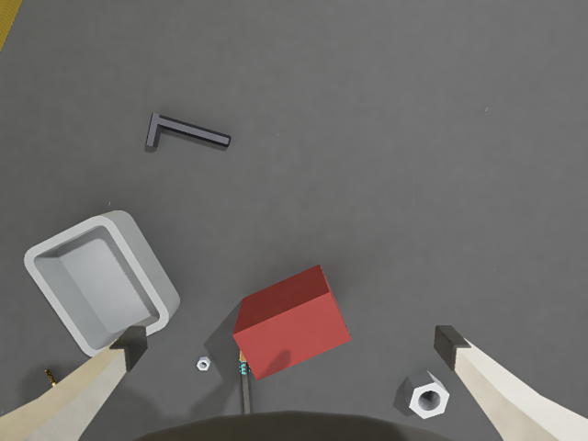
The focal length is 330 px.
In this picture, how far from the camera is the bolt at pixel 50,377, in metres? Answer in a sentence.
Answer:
The camera is separated from the bolt at pixel 50,377 by 0.286 metres.
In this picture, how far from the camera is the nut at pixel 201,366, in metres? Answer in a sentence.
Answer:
The camera is separated from the nut at pixel 201,366 by 0.290 metres.
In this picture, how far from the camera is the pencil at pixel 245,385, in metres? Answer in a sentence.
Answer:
The camera is separated from the pencil at pixel 245,385 by 0.288 metres.
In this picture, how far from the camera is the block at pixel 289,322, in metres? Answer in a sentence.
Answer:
The camera is separated from the block at pixel 289,322 by 0.223 metres.
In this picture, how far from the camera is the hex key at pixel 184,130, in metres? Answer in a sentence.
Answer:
The camera is separated from the hex key at pixel 184,130 by 0.248 metres.
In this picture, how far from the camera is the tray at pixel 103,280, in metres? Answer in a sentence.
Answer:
The camera is separated from the tray at pixel 103,280 by 0.272 metres.
